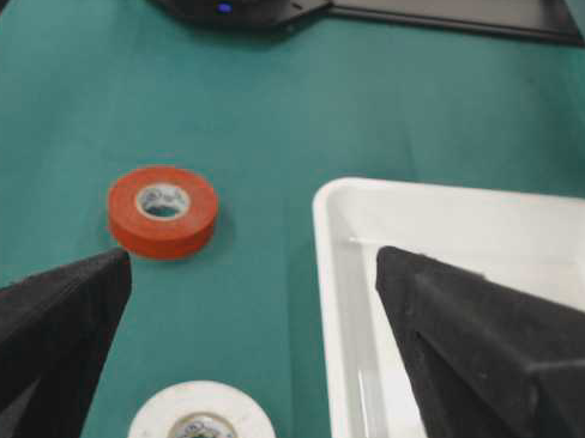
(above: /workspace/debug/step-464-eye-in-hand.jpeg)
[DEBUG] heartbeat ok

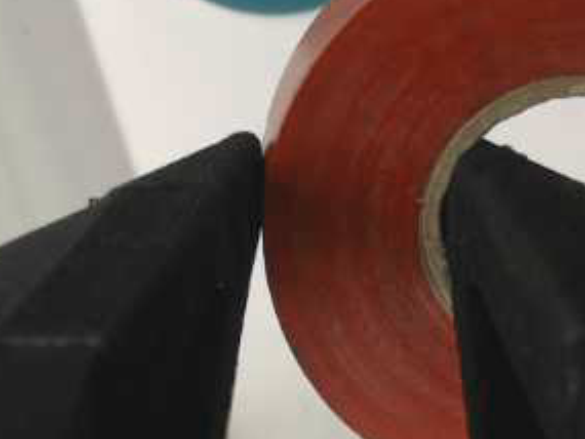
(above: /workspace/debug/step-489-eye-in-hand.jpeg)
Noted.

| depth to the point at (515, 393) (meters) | 0.12 |
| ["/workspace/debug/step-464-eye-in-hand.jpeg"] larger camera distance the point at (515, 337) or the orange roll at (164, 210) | orange roll at (164, 210) |
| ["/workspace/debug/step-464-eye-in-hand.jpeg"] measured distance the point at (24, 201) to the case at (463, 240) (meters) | 0.30 |
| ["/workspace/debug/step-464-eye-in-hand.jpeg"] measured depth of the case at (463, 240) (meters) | 0.55 |
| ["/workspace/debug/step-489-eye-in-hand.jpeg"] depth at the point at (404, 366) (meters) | 0.15 |
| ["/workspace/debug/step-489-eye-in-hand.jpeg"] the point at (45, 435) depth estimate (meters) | 0.08 |
